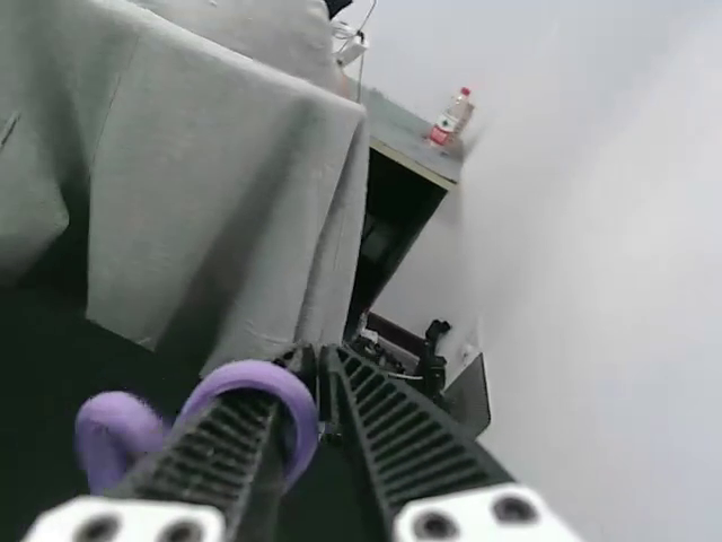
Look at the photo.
- What is the Euclidean distance between point 518,138 and point 558,136? Use mm.
- 217 mm
- What's the range from the camera to point 627,220? Use mm.
- 1074 mm
- How far off is point 651,153 from point 115,296? Use mm.
- 1085 mm
- the depth at point 115,296? Use mm.
- 620 mm
- If I'm looking through this camera, how far away is point 651,153? Use mm.
- 1104 mm
- So how far away from us is point 445,241 in this picture? Use mm.
- 1795 mm
- Which has more distance from the camera: point 646,390 or point 558,136?
- Point 558,136
- At what distance from the camera does point 518,138 appear? Use mm.
- 1708 mm
